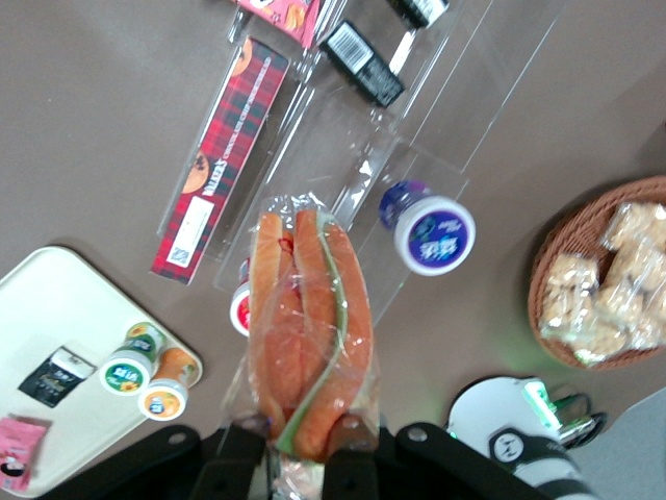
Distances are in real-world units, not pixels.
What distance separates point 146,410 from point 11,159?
328 millimetres

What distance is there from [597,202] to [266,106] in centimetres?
41.3

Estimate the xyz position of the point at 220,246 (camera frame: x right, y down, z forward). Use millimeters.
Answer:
(-148, -5, 506)

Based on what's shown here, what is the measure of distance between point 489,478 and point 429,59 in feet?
1.513

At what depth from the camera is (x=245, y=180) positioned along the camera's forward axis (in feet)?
1.560

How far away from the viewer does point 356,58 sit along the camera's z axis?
31.3 cm

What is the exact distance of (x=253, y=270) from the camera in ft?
0.541

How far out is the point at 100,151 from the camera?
0.450 meters

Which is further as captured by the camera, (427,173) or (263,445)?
(427,173)

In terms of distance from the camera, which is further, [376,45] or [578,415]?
[578,415]

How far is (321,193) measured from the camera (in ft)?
1.620

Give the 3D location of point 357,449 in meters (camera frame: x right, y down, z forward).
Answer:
(0.005, 0.048, 0.096)

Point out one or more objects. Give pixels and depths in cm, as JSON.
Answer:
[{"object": "wedge", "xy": [311, 332], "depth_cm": 13.2}]

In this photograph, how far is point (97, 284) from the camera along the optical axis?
50.8cm

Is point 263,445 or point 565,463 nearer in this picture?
point 263,445

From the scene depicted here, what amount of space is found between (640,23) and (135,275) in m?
0.685

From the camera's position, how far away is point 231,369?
0.584 metres

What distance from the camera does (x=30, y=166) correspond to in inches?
17.60
